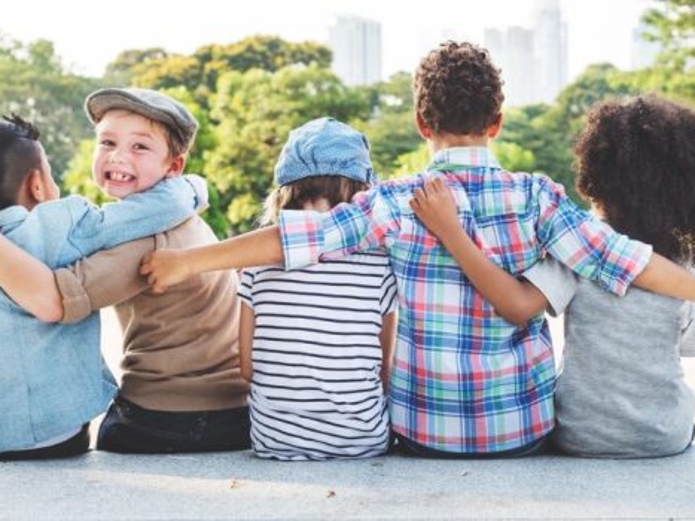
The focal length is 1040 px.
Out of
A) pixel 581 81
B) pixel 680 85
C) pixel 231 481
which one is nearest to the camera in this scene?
pixel 231 481

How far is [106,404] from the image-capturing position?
2463 mm

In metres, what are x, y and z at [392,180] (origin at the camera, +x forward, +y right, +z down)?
(2.39, 0.10, -0.18)

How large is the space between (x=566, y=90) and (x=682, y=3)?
14.7m

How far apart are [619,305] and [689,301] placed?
159mm

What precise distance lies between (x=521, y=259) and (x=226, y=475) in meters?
0.82

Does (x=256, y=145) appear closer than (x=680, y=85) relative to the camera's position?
No

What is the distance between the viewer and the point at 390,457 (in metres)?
2.42

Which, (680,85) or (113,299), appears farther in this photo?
(680,85)

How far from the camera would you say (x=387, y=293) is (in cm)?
241

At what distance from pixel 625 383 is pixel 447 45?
89cm

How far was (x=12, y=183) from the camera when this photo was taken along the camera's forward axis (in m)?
2.42

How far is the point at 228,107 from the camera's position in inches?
1008

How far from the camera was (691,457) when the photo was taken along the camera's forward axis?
8.05ft

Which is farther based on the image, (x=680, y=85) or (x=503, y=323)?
(x=680, y=85)

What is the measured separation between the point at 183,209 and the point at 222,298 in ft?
0.83

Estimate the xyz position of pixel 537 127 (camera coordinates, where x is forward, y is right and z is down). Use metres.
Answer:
(28.27, 5.20, -3.63)

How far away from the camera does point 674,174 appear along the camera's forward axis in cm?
246

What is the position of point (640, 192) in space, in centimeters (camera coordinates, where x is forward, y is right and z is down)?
(245, 69, -16)

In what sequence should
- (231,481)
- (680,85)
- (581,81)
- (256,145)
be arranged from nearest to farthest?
(231,481), (680,85), (256,145), (581,81)

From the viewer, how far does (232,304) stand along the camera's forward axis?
2.62m

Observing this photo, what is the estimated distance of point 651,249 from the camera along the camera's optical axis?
2301mm

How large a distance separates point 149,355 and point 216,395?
0.61 feet
